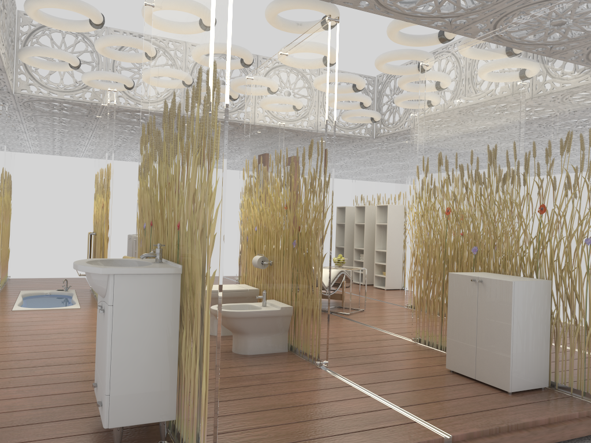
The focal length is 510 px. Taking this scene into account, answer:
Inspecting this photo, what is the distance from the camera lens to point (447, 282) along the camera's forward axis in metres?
4.34

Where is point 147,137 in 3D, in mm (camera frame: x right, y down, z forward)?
(-968, -549, 3347)

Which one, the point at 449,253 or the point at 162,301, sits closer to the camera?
the point at 162,301

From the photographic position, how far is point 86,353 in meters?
3.95

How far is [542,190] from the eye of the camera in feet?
11.6

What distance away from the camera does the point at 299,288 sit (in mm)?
4064

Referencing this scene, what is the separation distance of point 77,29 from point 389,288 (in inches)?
240

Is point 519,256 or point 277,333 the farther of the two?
point 277,333

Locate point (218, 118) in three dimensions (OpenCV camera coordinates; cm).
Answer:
(-32, -43, 214)

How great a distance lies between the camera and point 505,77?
3857mm

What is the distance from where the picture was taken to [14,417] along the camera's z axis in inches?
104

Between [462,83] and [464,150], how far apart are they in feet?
1.86

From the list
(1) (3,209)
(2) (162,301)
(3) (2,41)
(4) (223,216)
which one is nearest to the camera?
(4) (223,216)

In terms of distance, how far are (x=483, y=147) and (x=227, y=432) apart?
2.86 metres

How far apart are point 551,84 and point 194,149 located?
261 centimetres

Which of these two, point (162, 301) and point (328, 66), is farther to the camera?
point (328, 66)

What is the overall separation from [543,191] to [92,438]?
3.13m

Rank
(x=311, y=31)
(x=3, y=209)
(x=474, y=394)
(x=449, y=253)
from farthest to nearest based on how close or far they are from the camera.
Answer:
1. (x=3, y=209)
2. (x=449, y=253)
3. (x=311, y=31)
4. (x=474, y=394)

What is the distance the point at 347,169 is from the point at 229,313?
1154cm

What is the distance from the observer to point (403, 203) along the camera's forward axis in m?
8.98

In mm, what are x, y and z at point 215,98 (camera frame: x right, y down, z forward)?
(-323, -498, 2070)

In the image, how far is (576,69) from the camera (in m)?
3.33

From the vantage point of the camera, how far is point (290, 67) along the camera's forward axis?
14.4ft
